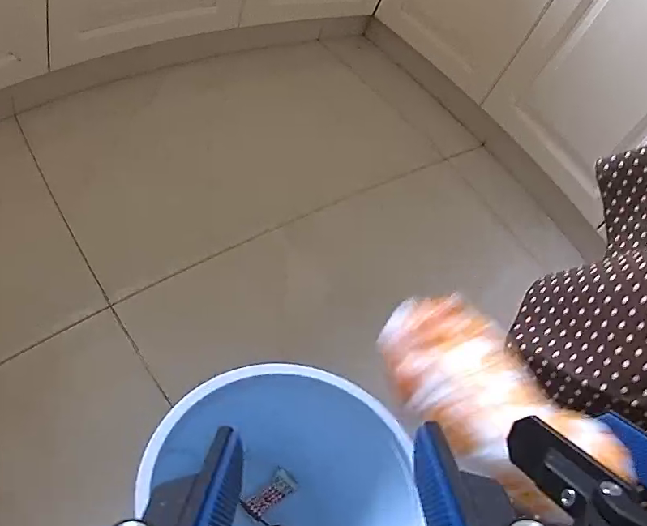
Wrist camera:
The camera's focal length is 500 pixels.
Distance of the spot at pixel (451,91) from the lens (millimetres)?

1202 mm.

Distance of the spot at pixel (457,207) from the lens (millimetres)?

1030 mm.

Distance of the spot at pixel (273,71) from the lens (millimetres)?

1099 mm.

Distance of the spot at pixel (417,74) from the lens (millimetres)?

1256 mm.

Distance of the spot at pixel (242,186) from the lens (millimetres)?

876 mm.

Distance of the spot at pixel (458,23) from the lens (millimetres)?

1095 mm.

